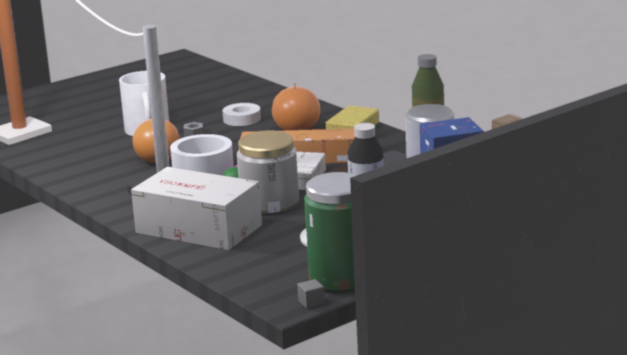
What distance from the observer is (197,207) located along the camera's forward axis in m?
1.99

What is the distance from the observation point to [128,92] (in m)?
2.42

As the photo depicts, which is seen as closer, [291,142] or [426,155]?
[426,155]

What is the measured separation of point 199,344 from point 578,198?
179.6 cm

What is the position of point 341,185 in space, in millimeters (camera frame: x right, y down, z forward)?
(37, 10, 1826)

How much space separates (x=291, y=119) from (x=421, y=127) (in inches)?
15.41

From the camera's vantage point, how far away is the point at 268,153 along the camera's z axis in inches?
81.23

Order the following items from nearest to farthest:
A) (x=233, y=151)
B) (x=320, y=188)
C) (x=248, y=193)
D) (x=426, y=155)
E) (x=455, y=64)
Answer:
1. (x=426, y=155)
2. (x=320, y=188)
3. (x=248, y=193)
4. (x=233, y=151)
5. (x=455, y=64)

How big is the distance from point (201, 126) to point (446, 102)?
8.551 feet

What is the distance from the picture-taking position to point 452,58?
17.725 feet

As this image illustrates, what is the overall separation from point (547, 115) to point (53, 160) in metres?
0.97

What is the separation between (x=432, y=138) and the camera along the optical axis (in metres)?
2.00

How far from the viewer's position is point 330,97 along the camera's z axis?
16.567 feet

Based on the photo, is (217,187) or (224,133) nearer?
(217,187)

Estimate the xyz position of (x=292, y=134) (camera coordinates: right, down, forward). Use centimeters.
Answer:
(-3.4, -6.8, 229.3)

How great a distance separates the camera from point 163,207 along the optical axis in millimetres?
2022

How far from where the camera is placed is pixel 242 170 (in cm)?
209.0
